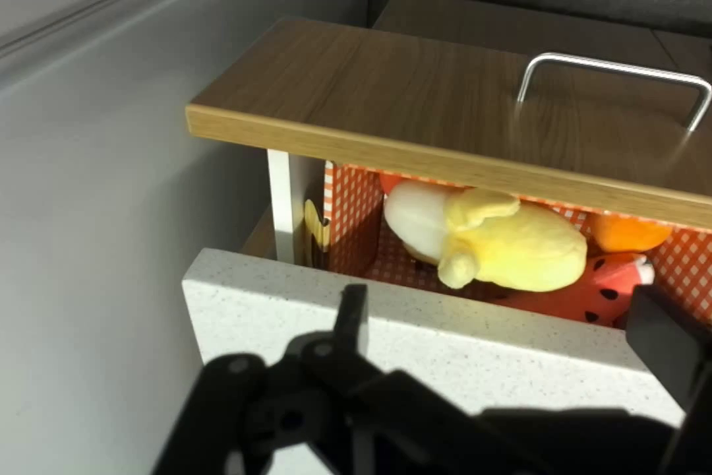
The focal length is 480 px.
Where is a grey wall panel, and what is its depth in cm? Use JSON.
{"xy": [98, 264], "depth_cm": 33.1}
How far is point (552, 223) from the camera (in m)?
0.293
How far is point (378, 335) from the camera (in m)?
0.285
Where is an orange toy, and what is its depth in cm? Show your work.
Pixel: (628, 232)
Endpoints: (591, 232), (668, 237)
Size in pixels = sqrt((668 - 591)^2 + (237 - 232)^2) = 77 px
Actual size: about 5.1 cm
Distance from the camera = focal length * actual size / size in pixels = 480 * 5.1 / 77 = 31.8 cm
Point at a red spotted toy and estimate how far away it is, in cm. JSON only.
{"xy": [585, 297], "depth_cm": 33.7}
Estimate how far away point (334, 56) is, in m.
0.313
